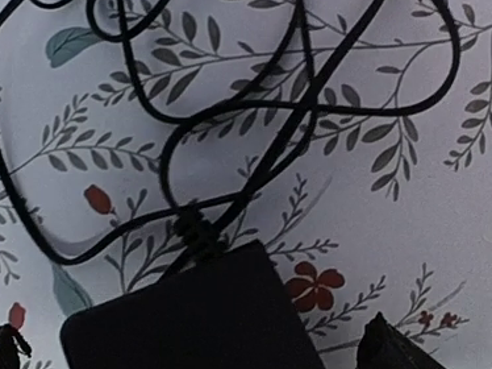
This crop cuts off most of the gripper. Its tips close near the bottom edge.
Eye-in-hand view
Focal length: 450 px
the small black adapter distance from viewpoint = 3.3 inches.
